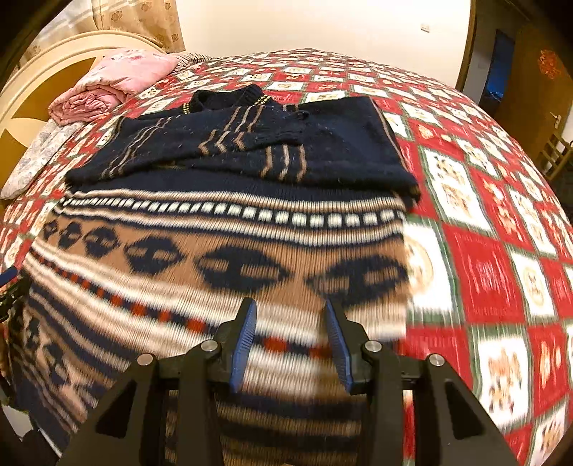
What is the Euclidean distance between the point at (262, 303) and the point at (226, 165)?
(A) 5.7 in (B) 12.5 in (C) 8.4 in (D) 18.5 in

(A)

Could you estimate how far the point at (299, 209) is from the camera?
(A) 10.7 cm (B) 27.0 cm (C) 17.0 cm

(C)

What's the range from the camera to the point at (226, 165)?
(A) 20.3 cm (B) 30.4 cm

(A)

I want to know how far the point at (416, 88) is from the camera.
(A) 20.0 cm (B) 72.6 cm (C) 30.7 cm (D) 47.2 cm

(D)

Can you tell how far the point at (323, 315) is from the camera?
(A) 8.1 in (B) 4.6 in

(B)

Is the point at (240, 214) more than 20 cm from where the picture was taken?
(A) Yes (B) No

(B)

